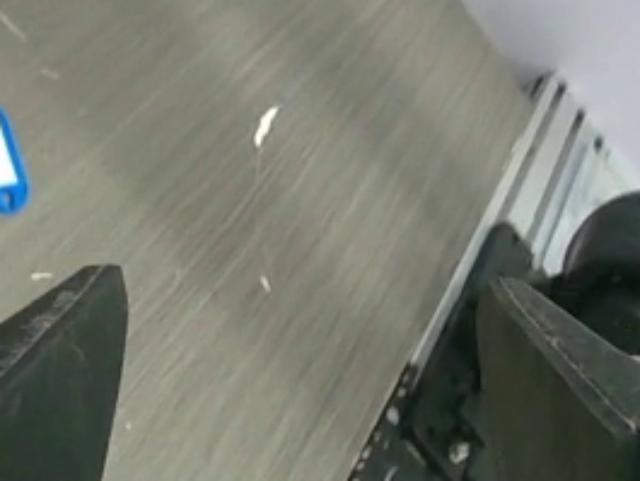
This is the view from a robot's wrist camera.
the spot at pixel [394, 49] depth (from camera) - 63.2 centimeters.
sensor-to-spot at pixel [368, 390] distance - 50.5 centimeters.
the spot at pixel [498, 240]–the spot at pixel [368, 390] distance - 17.6 centimeters.
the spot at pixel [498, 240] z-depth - 63.2 centimeters.
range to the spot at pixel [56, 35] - 42.8 centimeters.
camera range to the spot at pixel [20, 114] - 40.0 centimeters.
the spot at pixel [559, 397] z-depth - 10.0 centimeters.
